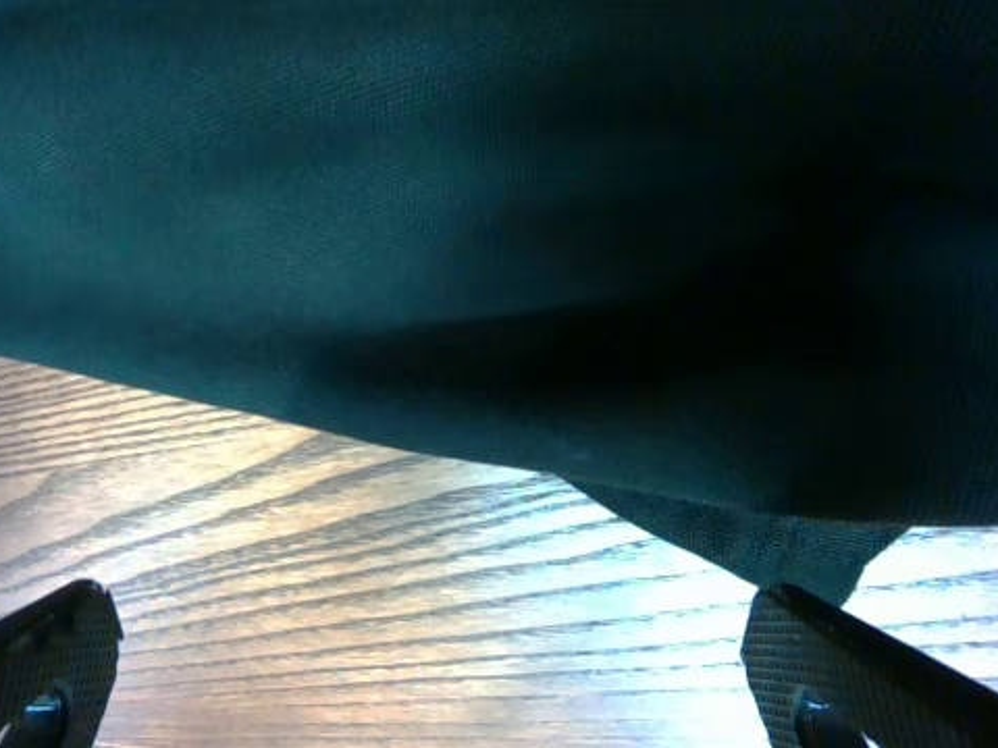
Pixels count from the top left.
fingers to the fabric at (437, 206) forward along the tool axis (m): 0.058
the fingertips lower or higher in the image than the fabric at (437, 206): lower
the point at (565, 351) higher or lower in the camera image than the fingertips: higher
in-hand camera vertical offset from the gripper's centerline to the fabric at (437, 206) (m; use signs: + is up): +0.046
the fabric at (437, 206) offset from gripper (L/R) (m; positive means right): +0.001
